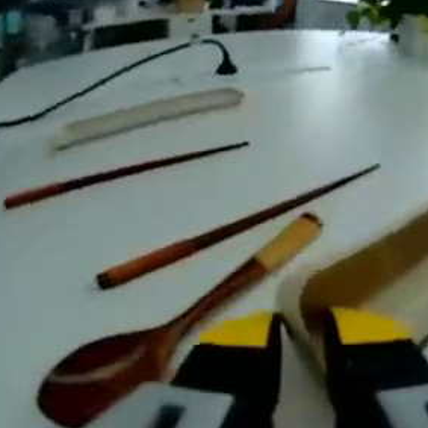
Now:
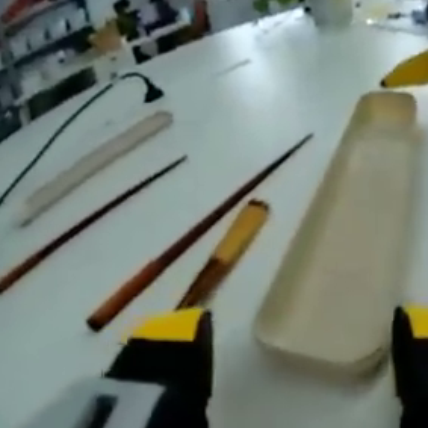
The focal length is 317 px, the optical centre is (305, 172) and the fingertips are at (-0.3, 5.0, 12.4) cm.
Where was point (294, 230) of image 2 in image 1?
[344, 258]
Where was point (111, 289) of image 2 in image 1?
[132, 253]
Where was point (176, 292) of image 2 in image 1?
[206, 282]
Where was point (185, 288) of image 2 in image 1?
[217, 280]
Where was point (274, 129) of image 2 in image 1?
[341, 146]
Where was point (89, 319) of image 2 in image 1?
[100, 276]
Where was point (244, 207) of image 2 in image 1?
[297, 218]
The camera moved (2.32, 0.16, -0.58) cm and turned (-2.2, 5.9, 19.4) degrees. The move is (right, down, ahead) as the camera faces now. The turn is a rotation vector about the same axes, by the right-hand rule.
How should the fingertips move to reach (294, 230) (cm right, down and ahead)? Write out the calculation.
Same point in image 1: (344, 258)
Lens distortion: small
With the camera's turn undone = (344, 258) rotated by (2.2, -5.9, -19.4) degrees = (335, 232)
Disparity in x = 335 - 294 = 41 px
Pixels from centre = 335 - 305 = 30 px
Depth = (focal length × move right - pixels from centre × move ahead) / disparity = (317 × 2.32 - 30 × (-0.58)) / 41 = (735.44 - (-17.4)) / 41 = 752.84 / 41 = 18.4 cm
Right of the camera = (x - centre x) × depth / focal length = (294 - 305) × 18.4 / 317 = -0.6 cm
Down from the camera = (y - centre y) × depth / focal length = (230 - 172) × 18.4 / 317 = 3.4 cm
Offset = (right, down, depth) - fingertips = (-0.6, 3.4, 18.4) - (-0.3, 5.0, 12.4) = (-0.3, -1.6, 6.0) cm
Between the fingers? no
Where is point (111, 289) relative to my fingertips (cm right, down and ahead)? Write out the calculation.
Same point in image 1: (132, 253)
Lens distortion: too large to triangulate
Estimated depth ≈ 15.9 cm
Right of the camera ≈ -12.0 cm
Down from the camera ≈ 7.3 cm
Offset = (right, down, depth) - fingertips = (-12.0, 7.3, 15.9) - (-0.3, 5.0, 12.4) = (-11.7, 2.3, 3.5) cm
Between the fingers? no
